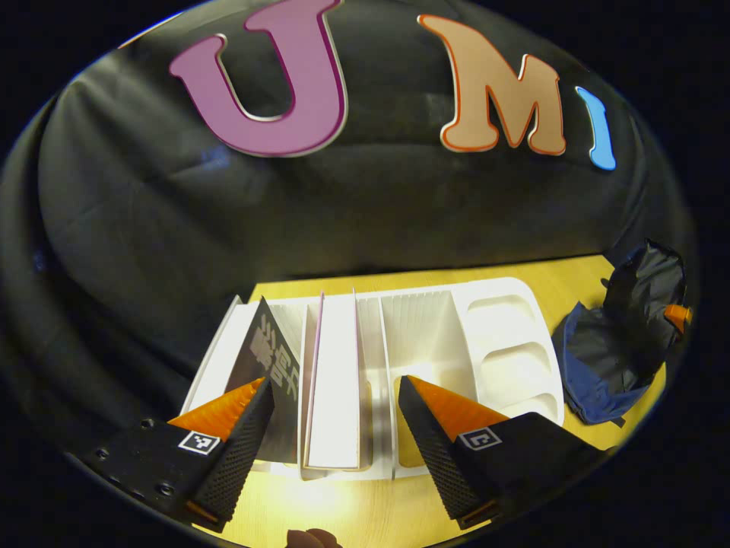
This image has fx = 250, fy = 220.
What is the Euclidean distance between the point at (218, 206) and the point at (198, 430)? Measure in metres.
Roughly 0.431 metres in a straight line.
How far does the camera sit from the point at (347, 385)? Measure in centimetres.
It's roughly 12.8 centimetres from the lens.
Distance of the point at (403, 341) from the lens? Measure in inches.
About 12.3 inches.
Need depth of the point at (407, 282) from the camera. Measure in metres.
It's about 0.543 metres away.
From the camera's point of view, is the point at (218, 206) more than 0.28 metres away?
Yes.
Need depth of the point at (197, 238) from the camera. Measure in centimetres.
40.3 centimetres, roughly.
